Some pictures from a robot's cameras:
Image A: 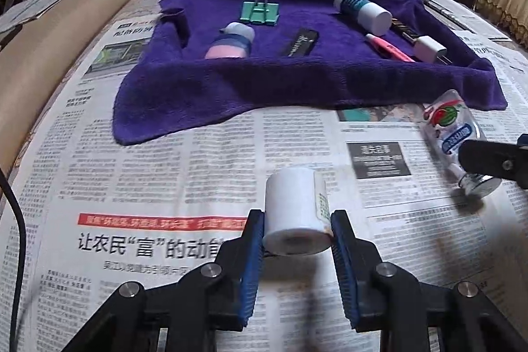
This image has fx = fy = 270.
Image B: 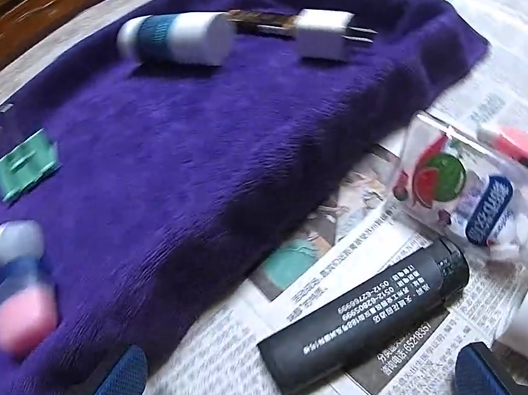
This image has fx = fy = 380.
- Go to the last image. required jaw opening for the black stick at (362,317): 2.3 centimeters.
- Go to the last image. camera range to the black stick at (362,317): 11.9 centimeters.
